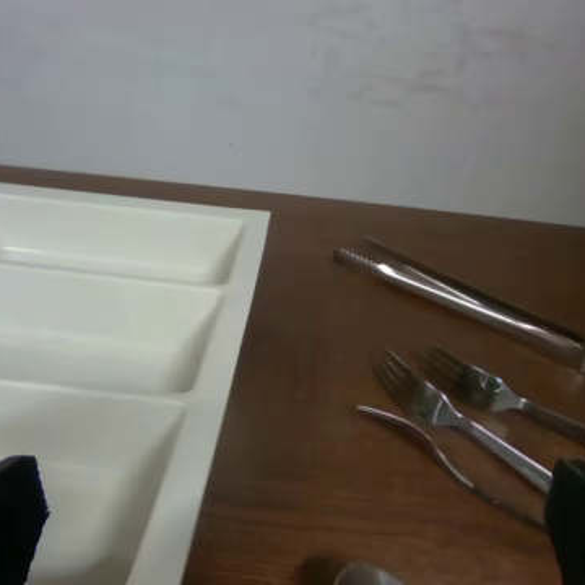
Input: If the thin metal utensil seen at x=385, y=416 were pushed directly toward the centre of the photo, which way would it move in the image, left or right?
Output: left
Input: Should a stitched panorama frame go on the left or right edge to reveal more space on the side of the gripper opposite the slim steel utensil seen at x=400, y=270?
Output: left
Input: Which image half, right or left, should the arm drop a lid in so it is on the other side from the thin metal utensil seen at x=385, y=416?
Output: left
